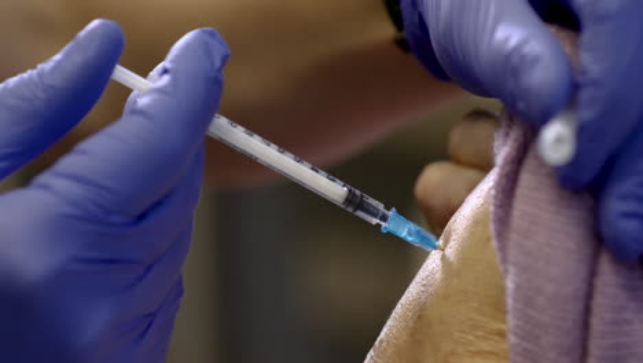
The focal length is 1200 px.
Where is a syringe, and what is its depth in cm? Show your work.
Pixel: (301, 172)
Endpoints: (114, 70), (438, 246)
Apparent size = sqrt((438 - 114)**2 + (246 - 70)**2) = 369 px
True size ~ 10.6 cm
Distance = focal length * true size / apparent size = 1200 * 10.6 / 369 = 34.5 cm
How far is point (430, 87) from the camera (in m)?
0.468
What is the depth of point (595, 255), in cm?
27.4
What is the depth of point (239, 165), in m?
0.480
